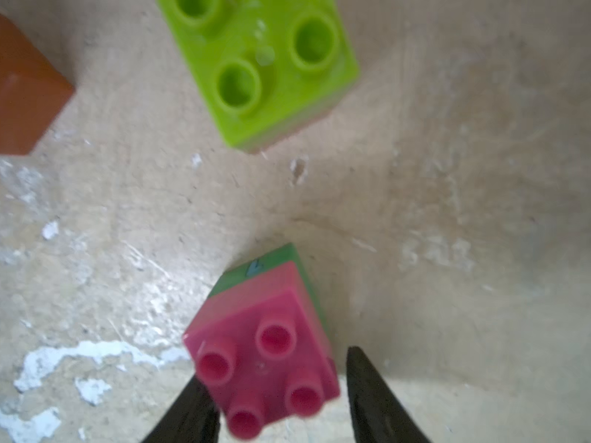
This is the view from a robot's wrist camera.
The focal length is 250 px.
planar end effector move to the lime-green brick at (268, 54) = 0 cm to the left, 9 cm up
